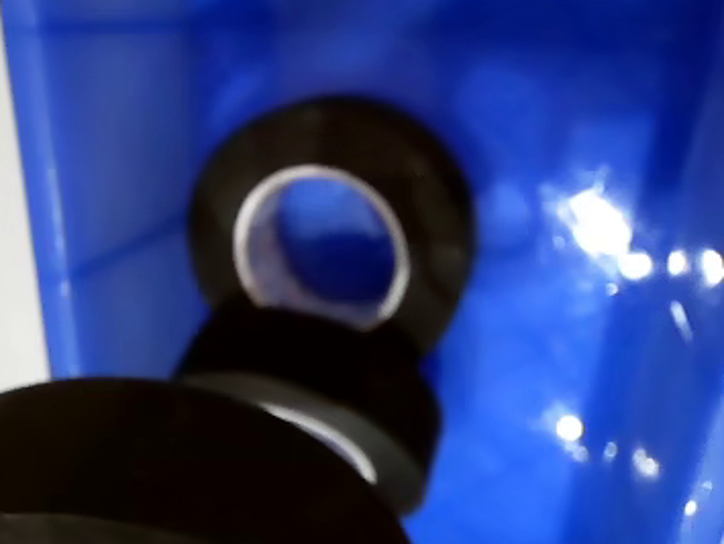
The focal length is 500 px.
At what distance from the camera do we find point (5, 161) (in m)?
0.22

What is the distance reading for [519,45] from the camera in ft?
0.50

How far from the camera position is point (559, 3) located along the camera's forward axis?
0.478 feet

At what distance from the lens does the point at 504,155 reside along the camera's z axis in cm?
16.7
